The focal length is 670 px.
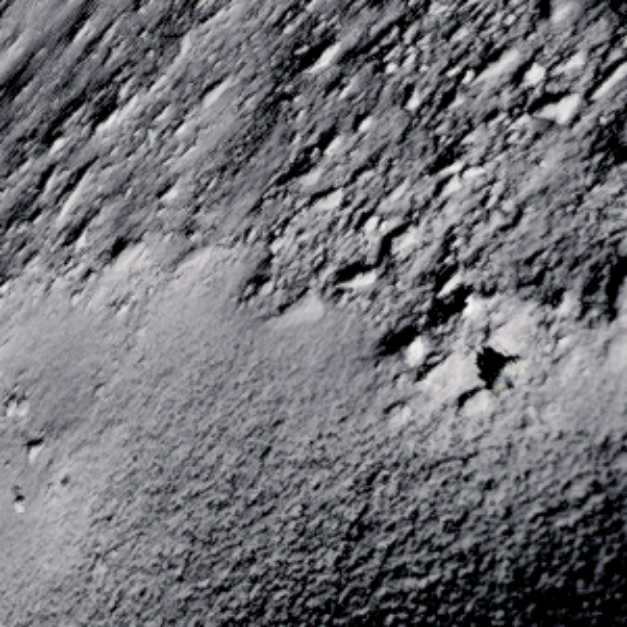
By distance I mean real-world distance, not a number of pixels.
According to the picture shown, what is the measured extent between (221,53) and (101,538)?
1339mm

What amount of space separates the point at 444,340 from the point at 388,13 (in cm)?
85

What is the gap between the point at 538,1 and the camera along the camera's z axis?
120 centimetres

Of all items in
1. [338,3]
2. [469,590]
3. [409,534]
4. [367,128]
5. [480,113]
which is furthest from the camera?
[338,3]

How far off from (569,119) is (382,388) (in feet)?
1.52

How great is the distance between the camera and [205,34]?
6.64 feet

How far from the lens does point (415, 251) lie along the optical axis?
1.04 m

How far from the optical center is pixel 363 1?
1.56 meters

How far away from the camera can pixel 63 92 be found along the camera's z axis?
2.58m

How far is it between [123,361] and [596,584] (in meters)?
0.97

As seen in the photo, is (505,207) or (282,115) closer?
(505,207)

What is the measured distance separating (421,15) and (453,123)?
0.36m

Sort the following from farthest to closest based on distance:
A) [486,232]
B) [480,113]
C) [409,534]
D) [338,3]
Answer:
[338,3], [480,113], [486,232], [409,534]

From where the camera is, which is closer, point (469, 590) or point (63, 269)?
point (469, 590)

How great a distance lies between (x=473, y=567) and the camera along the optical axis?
74cm

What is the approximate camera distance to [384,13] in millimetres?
1475

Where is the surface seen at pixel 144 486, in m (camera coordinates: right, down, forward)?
(-0.30, 0.30, 1.12)

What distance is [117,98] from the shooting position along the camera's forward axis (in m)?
2.18

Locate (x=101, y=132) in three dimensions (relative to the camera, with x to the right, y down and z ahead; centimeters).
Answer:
(-67, -56, 211)

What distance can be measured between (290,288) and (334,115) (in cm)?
41

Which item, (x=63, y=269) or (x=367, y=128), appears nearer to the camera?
(x=367, y=128)

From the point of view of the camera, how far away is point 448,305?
3.11ft

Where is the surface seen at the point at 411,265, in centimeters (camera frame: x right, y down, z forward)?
(14, -7, 103)
